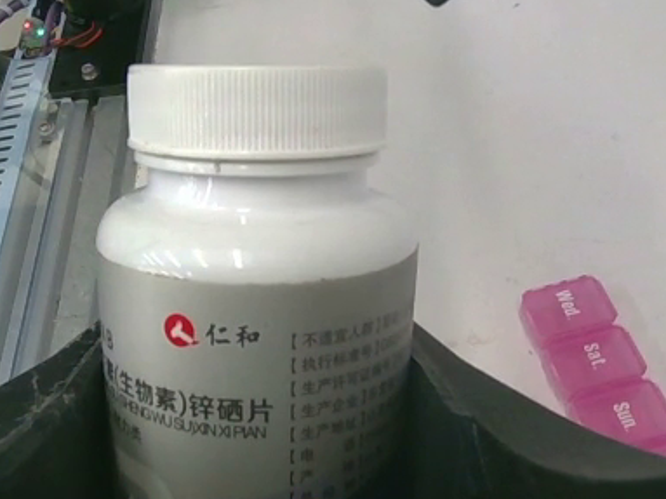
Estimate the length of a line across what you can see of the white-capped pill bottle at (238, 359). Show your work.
True size ≈ 4.7 cm
Endpoints: (104, 356), (410, 363)
Size in the image = √((410 − 104)² + (363 − 356)²) = 306 px
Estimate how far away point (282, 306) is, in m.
0.09
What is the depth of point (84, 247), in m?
0.44
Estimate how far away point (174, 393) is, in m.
0.09
